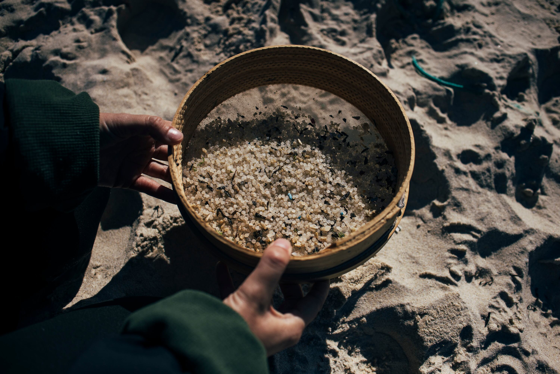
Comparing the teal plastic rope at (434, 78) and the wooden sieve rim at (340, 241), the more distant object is the teal plastic rope.
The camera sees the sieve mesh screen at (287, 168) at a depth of 43.3 centimeters.
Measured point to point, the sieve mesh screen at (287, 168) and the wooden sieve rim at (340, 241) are 14.3 centimeters apart.
